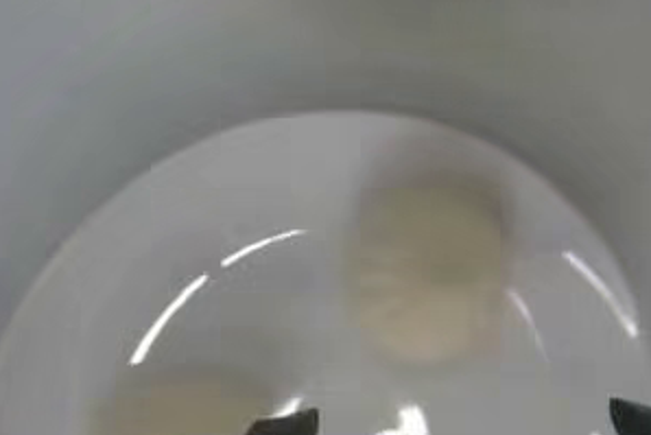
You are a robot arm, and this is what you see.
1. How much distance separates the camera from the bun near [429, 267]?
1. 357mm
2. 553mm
1
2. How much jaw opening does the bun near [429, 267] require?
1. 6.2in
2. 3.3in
2
